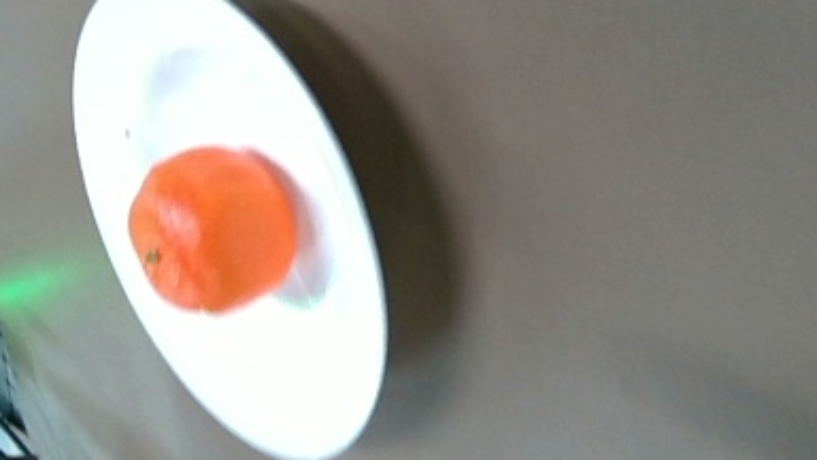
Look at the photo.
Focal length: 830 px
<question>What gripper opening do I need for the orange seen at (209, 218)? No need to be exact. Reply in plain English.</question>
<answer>Maybe 0.07 metres.</answer>
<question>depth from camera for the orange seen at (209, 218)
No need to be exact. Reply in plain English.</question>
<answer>I'd estimate 0.32 metres.</answer>
